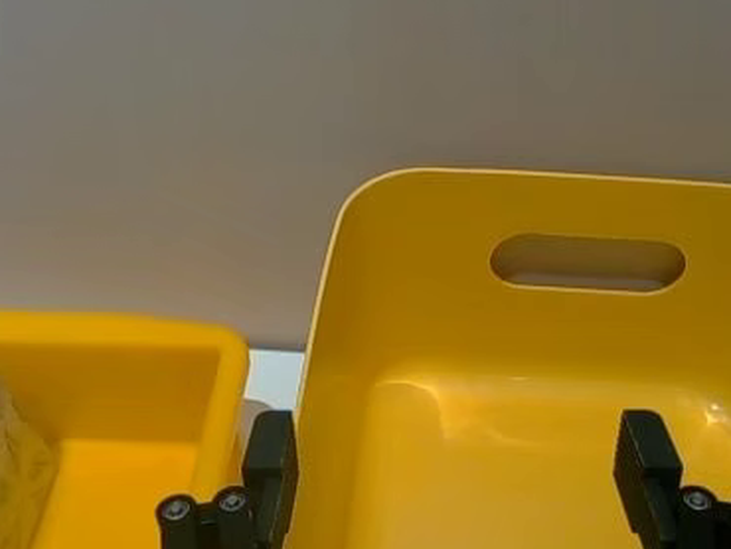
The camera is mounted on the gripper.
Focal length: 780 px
From the lens, pixel (123, 504) is about 0.32 m away.
Pixel (251, 220) is at a depth of 0.33 m.
The photo places pixel (415, 392) at a depth of 0.36 m.
The vector from pixel (251, 220) to pixel (415, 392) has a length of 0.11 m.
The estimated distance from pixel (123, 504) to pixel (662, 156) is 0.26 m.
Relative to the camera, pixel (72, 530) sits at a depth of 0.32 m.
Measured from the camera, pixel (388, 46) is 0.26 m away.
Pixel (662, 156) lies at roughly 0.29 m from the camera.
